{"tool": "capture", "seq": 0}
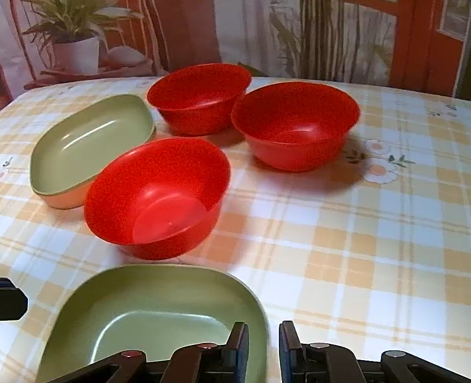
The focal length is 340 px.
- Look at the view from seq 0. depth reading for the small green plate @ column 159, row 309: 22.8 cm
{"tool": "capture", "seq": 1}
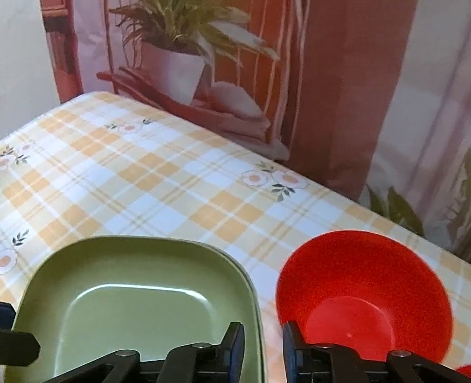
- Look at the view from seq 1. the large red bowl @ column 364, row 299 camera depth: 24.0 cm
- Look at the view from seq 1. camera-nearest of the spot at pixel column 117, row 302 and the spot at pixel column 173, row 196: the spot at pixel column 117, row 302
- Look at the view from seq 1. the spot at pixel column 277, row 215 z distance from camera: 31.7 cm
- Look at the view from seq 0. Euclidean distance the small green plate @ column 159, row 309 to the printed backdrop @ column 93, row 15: 60.4 cm
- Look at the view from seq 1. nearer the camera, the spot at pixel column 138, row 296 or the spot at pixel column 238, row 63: the spot at pixel column 138, row 296
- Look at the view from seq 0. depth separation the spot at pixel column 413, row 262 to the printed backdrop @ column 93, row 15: 35.2 cm
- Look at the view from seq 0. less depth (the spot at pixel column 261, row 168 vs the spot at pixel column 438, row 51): the spot at pixel column 261, row 168
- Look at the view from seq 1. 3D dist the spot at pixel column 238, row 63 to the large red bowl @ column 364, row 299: 33.0 cm
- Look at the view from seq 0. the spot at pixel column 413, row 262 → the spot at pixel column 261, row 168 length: 16.3 cm
